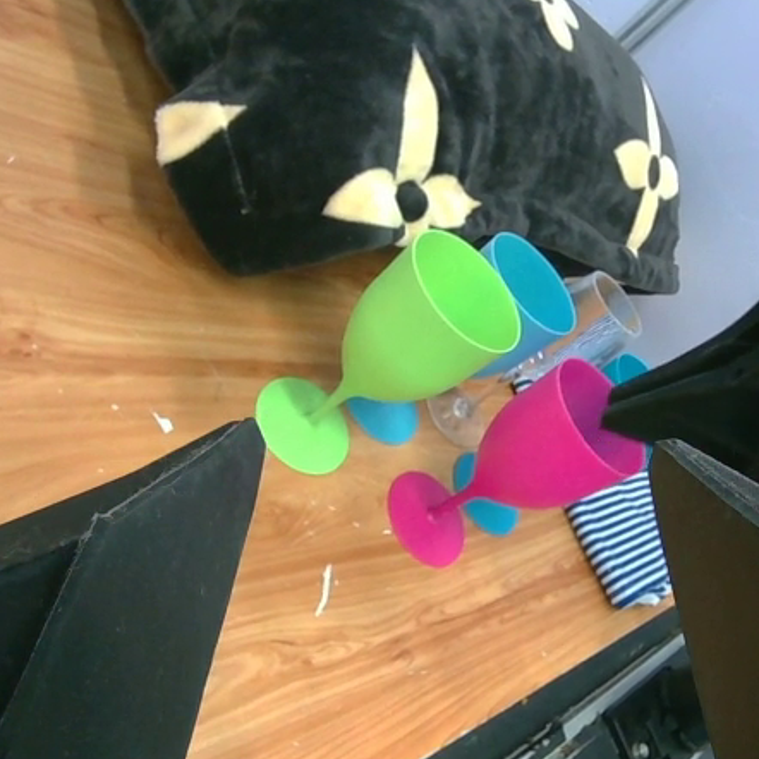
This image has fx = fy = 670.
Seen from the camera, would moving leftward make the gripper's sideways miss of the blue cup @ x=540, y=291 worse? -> yes
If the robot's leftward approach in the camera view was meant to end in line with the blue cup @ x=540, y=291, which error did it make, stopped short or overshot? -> overshot
